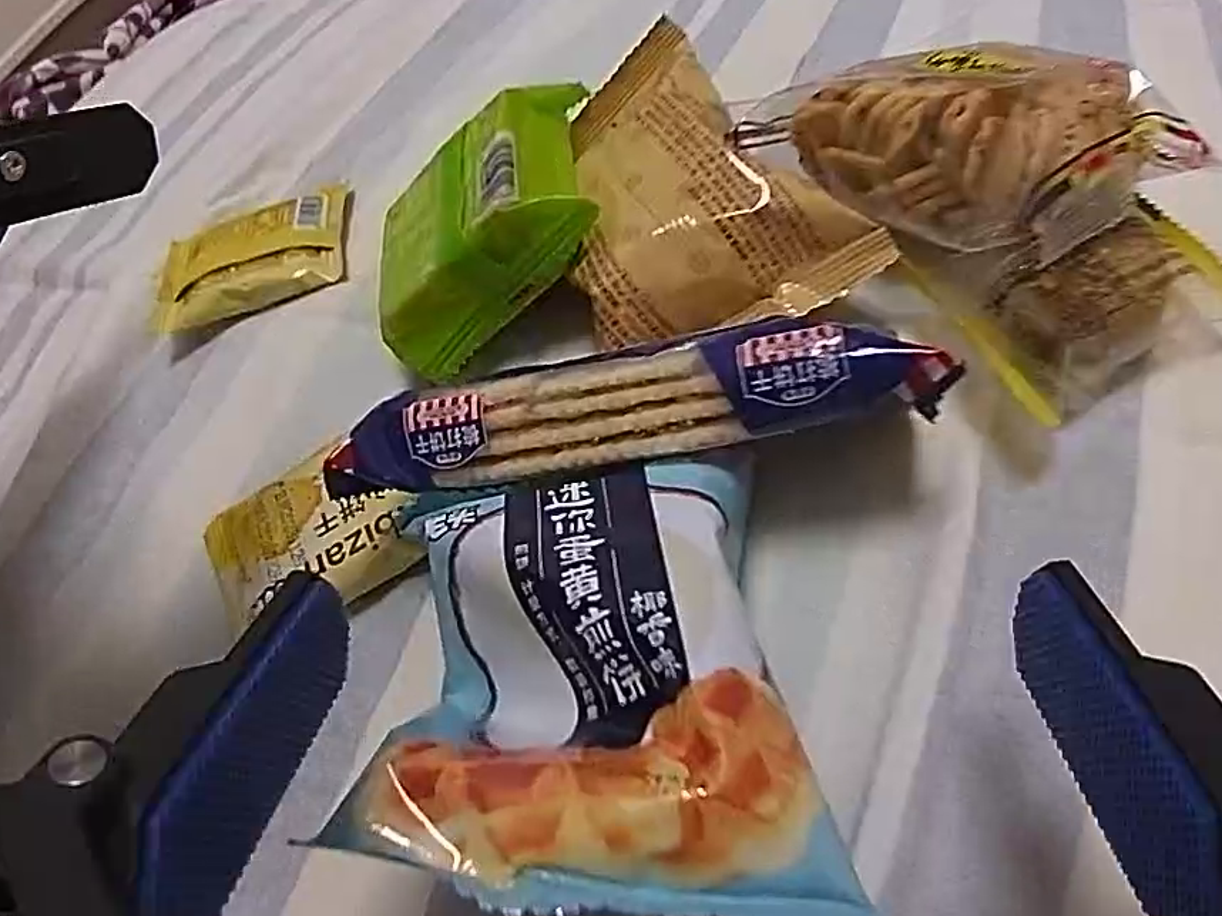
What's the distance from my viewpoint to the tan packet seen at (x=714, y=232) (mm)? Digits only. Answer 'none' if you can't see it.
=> 198
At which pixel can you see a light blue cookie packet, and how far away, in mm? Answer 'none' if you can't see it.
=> (x=600, y=717), 131 mm
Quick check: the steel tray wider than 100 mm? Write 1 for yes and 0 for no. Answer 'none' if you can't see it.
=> none
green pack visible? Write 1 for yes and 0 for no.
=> 1
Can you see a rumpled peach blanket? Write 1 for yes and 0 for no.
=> 0
